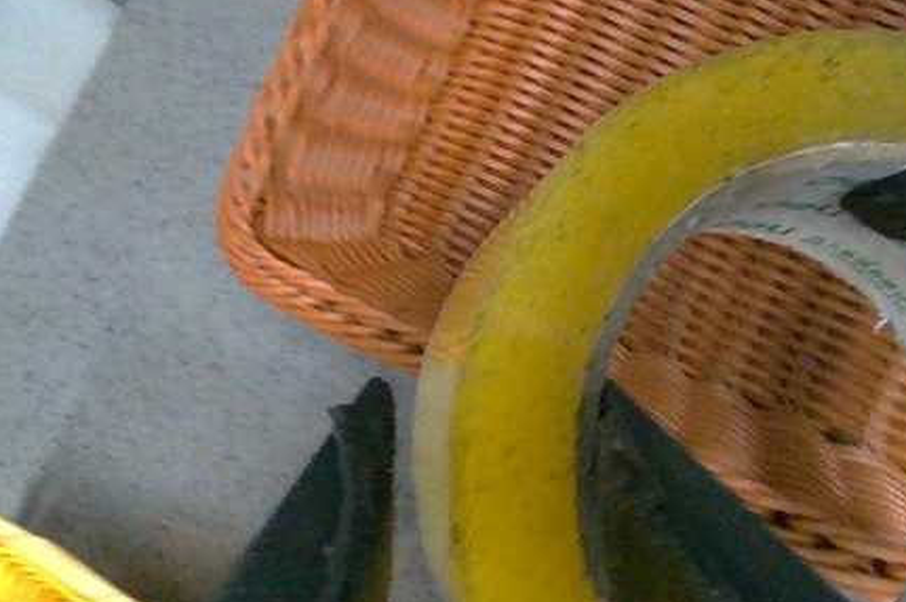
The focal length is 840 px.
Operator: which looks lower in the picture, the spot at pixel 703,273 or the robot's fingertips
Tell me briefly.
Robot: The robot's fingertips are lower in the picture.
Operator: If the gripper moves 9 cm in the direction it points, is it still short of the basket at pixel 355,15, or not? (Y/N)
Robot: Y
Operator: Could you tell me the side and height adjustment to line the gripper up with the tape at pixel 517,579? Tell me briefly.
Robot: Correction is 0.2 cm right and 0.7 cm down.
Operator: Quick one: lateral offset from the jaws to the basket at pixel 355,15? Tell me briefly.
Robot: Around 2.5 cm left.
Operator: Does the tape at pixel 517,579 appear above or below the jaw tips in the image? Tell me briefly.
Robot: In the image, the tape at pixel 517,579 is below the jaw tips.
